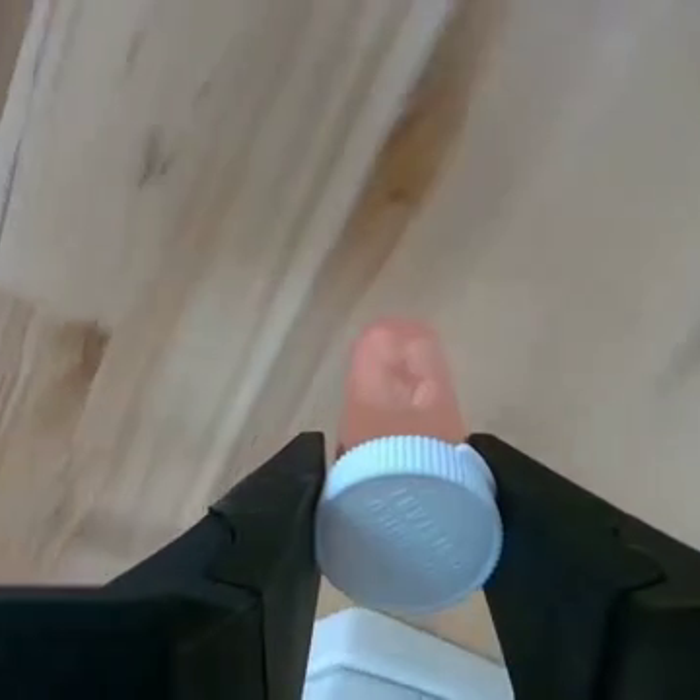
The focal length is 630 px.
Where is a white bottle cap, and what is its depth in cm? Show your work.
Location: (407, 533)
Opposite edges: (408, 436), (408, 613)
Apparent size = 613 - 436 = 177 px
Real size ≈ 2.5 cm
Depth = focal length × real size / apparent size = 630 × 2.5 / 177 = 8.9 cm
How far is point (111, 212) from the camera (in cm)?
15.6
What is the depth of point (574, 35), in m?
0.144
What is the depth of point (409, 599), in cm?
8.6
